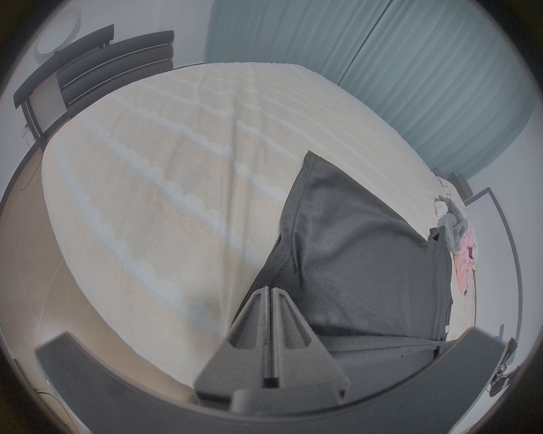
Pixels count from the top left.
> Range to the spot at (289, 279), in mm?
The depth is 127mm.
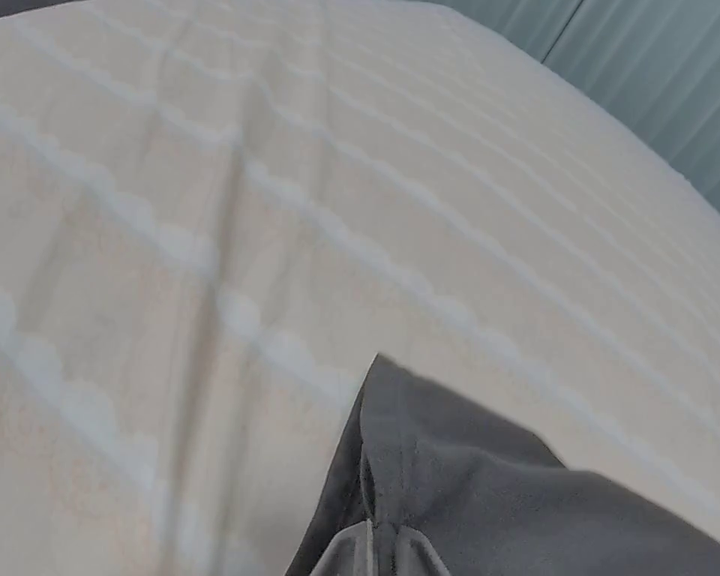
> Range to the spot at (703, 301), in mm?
The depth is 380mm.
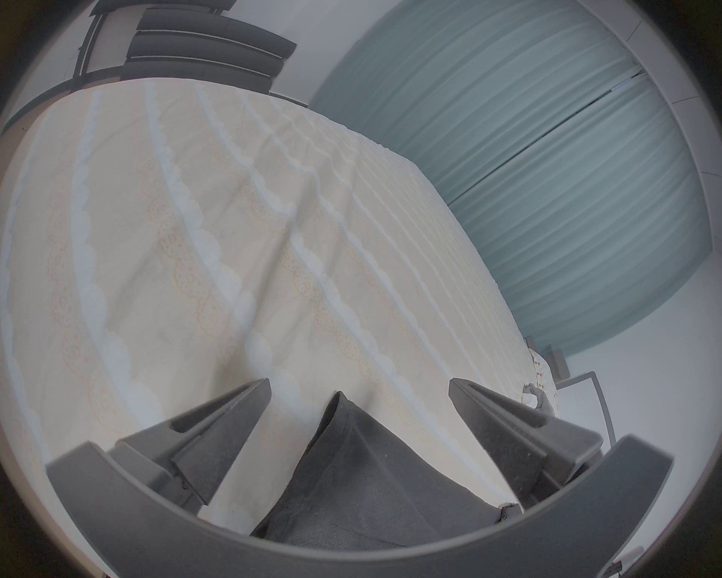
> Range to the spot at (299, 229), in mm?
The depth is 172mm.
